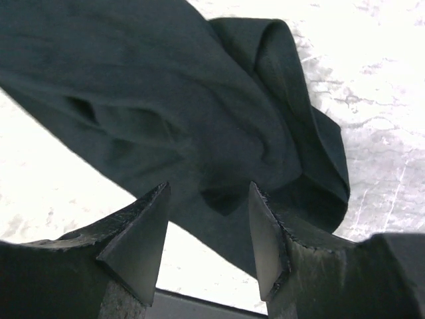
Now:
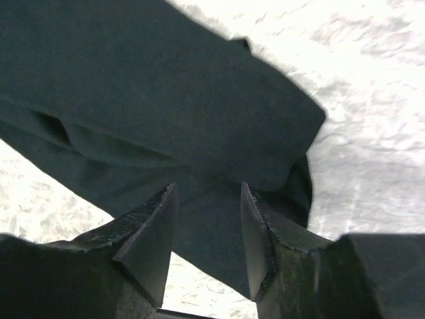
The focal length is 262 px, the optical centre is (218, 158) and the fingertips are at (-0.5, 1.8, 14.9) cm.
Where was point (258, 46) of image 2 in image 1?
[293, 21]
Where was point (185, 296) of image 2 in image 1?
[208, 284]
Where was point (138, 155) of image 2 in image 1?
[162, 135]
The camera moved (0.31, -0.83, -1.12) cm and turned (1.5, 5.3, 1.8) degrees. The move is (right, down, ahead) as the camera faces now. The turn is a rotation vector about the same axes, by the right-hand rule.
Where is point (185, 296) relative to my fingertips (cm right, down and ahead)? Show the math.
In image 1: (208, 284)
Lens distortion: small
Corrected for the turn = (208, 284) rotated by (-1.5, -5.3, -1.8) degrees = (187, 294)
Disparity in x = 187 - 185 = 2 px, too small to triangulate
Depth ≈ 24.3 cm
Right of the camera ≈ -3.0 cm
Down from the camera ≈ 13.0 cm
From the fingertips = (right, down, depth) - fingertips = (-3.0, 13.0, 24.3) - (-0.5, 1.8, 14.9) = (-2.5, 11.2, 9.4) cm
Between the fingers? no
